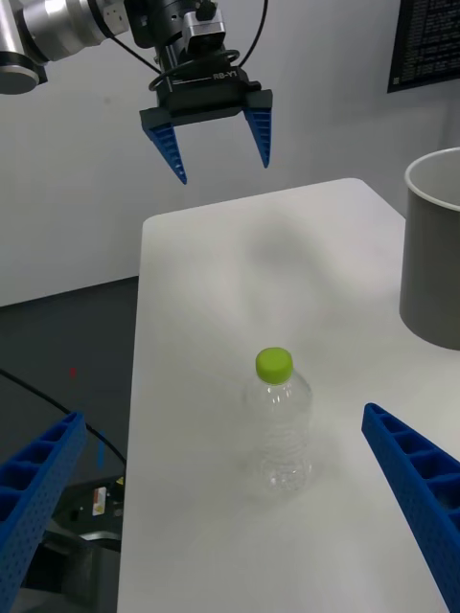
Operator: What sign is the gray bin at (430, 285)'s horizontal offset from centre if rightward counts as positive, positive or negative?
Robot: positive
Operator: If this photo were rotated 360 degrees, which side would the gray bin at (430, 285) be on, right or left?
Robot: right
